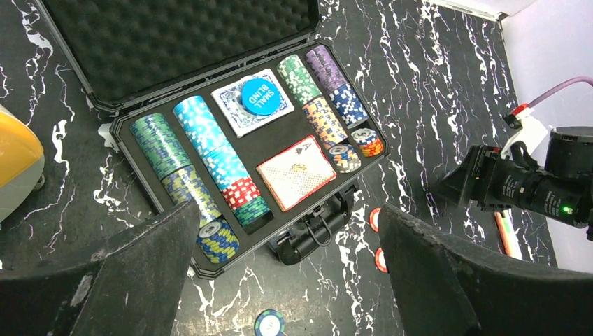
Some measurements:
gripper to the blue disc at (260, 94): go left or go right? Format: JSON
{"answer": "left"}
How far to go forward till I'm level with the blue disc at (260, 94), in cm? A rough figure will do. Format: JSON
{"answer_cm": 23}
